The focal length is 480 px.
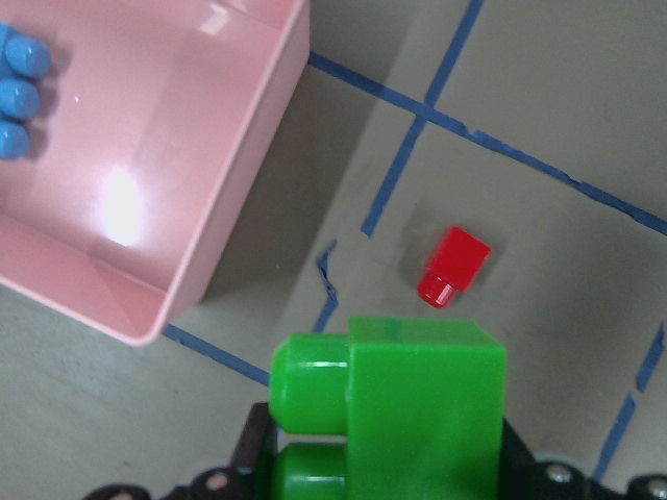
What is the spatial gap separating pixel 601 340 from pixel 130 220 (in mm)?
375

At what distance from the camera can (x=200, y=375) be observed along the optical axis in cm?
37.9

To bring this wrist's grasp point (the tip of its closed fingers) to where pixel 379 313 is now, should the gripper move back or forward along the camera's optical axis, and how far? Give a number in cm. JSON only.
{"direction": "forward", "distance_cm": 21.4}

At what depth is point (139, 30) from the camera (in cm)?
37.7

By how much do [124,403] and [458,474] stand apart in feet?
1.099

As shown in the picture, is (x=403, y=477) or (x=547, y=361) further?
(x=547, y=361)

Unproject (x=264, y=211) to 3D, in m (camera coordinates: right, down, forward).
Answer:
(-0.055, -0.030, 0.376)

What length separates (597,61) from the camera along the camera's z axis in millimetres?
368

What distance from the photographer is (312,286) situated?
0.376 metres

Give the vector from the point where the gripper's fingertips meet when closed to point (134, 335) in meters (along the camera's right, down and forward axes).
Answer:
(-0.127, -0.008, 0.118)

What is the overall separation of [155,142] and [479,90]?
0.253 meters

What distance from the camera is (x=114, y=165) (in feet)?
1.239

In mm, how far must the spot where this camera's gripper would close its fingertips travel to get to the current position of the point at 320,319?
217

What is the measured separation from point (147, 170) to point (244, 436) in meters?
0.297

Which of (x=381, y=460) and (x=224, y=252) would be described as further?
(x=224, y=252)

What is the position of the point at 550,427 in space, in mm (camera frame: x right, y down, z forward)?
(165, 137, 372)

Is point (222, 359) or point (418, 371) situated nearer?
point (418, 371)

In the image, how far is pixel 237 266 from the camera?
1.237ft

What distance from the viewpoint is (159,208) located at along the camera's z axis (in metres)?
0.377

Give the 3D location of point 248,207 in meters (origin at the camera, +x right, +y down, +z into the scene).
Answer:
(-0.068, -0.033, 0.376)

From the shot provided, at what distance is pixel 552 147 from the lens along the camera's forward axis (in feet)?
1.213

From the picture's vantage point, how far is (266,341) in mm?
377

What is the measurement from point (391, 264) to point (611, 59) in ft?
0.750

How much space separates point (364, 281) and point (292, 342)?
24.7cm

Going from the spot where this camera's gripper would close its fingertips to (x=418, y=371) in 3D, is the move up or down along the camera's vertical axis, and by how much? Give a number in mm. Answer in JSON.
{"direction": "up", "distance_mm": 29}
